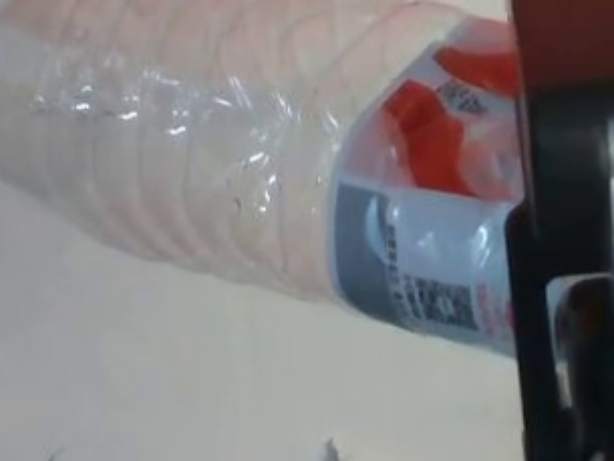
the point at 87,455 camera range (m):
0.684
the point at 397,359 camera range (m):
0.687
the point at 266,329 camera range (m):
0.647
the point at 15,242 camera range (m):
0.570
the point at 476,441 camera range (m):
0.760
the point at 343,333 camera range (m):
0.660
